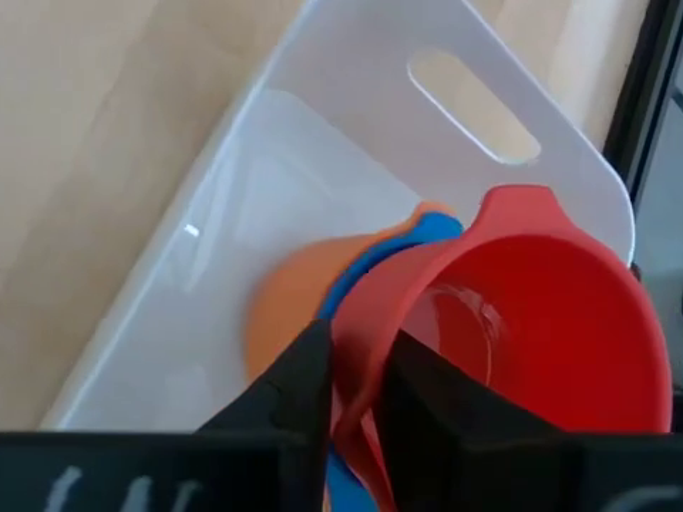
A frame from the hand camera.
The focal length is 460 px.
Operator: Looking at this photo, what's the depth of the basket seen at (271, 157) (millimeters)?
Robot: 178 millimeters
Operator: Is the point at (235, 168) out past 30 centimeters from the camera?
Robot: No
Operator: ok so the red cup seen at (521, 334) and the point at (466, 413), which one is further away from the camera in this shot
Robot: The red cup seen at (521, 334)
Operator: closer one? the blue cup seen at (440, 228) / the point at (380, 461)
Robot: The point at (380, 461)
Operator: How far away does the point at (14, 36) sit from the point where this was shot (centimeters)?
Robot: 13.3 centimeters
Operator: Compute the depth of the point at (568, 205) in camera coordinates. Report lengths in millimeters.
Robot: 165 millimeters
